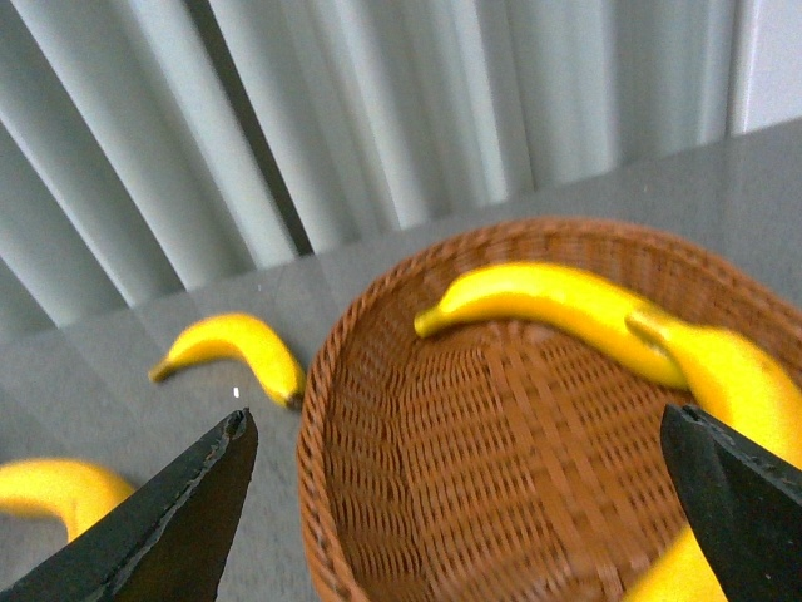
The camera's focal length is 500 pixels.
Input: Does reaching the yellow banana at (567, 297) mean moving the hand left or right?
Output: right
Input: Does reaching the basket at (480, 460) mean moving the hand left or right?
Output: right
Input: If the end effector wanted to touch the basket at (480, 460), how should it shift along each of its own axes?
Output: 3.6 cm to the right / 14.9 cm down / 12.7 cm forward
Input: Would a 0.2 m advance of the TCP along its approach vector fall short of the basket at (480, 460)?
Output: nope
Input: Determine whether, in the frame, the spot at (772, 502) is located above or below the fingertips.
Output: below
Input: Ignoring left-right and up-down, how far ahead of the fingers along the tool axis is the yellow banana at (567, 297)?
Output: roughly 21.3 cm
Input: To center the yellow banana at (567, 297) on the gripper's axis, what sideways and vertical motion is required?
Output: 10.0 cm to the right / 9.0 cm down
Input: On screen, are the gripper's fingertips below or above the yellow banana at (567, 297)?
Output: below
